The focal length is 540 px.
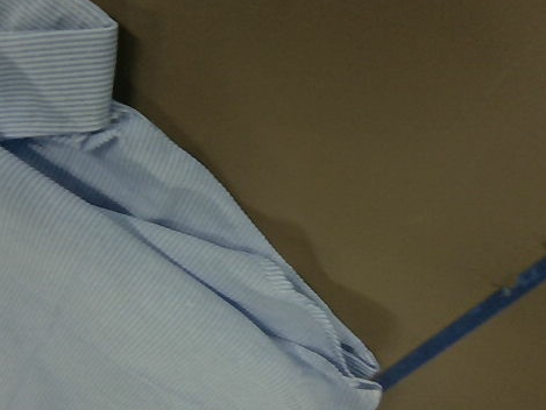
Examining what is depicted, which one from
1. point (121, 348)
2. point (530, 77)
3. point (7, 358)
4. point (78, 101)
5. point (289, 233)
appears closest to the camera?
point (530, 77)

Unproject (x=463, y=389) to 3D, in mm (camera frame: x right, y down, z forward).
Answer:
(100, 97, 286)

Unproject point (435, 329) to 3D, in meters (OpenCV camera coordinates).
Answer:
(0.082, 0.062, 0.274)

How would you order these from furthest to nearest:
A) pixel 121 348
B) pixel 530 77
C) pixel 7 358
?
pixel 7 358
pixel 121 348
pixel 530 77

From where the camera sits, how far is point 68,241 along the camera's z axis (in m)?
0.262

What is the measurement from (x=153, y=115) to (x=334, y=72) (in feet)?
0.282

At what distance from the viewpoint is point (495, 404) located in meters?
0.286

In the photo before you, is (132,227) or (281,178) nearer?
(281,178)

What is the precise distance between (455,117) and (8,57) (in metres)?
0.196

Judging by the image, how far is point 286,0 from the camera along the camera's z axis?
0.217 m

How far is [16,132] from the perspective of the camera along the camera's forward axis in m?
0.252

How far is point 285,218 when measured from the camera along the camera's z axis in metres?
0.261

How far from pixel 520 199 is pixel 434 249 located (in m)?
0.044

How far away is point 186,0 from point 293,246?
0.124 metres

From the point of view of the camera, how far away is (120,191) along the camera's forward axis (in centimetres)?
26.5

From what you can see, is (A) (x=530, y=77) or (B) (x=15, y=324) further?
(B) (x=15, y=324)

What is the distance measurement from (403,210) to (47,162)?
17.5 cm

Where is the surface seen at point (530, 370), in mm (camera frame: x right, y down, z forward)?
(129, 83, 274)

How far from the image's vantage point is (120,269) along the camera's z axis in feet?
0.876

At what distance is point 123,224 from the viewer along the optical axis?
0.882 feet

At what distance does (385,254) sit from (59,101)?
167mm

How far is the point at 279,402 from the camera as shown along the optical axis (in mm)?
289
